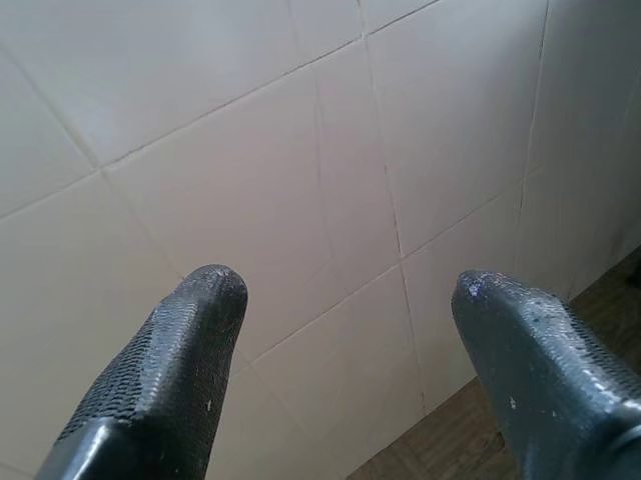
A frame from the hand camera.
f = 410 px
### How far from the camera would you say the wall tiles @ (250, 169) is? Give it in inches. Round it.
approx. 12 in

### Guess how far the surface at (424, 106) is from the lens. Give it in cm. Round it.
approx. 36 cm

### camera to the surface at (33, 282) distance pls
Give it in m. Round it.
approx. 0.26 m

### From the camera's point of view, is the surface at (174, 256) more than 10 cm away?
yes

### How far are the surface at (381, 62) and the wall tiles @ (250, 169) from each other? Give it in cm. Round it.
approx. 13 cm

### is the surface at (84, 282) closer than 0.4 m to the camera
yes

